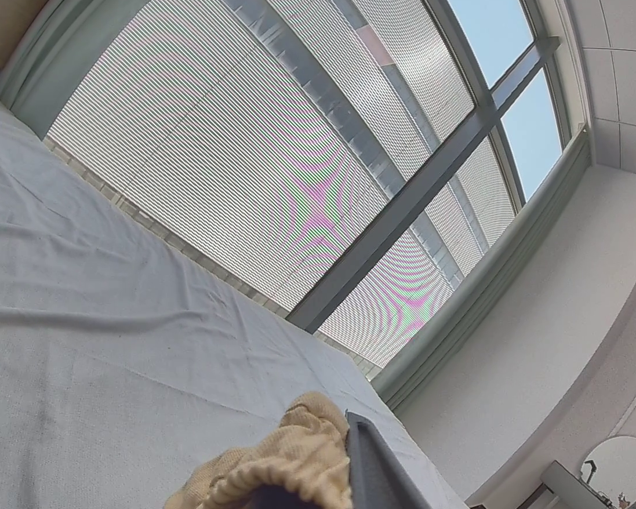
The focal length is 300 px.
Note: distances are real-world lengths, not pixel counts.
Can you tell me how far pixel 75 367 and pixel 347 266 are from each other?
50.47 inches

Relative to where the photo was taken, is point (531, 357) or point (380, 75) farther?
point (531, 357)

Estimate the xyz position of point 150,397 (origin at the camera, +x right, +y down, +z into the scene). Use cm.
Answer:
(-25.4, 21.3, 39.3)

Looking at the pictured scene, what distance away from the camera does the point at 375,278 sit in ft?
5.20

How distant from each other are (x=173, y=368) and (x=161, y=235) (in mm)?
755

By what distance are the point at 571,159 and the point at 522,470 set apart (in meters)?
2.53

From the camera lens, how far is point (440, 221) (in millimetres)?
1659

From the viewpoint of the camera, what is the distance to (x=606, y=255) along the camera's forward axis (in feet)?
5.37

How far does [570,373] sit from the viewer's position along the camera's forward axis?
4.678ft

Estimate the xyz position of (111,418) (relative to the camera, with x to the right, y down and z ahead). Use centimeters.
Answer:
(-26.6, 20.7, 30.8)

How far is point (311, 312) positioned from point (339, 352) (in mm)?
287

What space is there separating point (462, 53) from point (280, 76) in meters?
1.03

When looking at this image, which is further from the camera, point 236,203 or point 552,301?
point 552,301

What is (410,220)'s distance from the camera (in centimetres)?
148.1

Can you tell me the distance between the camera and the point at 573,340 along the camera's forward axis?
4.998ft

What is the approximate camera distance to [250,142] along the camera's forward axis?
1.13 meters

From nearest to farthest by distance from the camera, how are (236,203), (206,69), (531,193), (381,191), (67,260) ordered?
(67,260) < (206,69) < (236,203) < (381,191) < (531,193)

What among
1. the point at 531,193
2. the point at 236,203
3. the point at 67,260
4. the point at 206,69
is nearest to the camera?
the point at 67,260

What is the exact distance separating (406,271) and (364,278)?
294mm

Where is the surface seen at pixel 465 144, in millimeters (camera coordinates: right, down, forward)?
(803, -609, 1481)

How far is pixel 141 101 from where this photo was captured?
89.3 centimetres

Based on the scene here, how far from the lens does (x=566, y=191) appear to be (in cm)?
196.5

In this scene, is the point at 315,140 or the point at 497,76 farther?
the point at 497,76
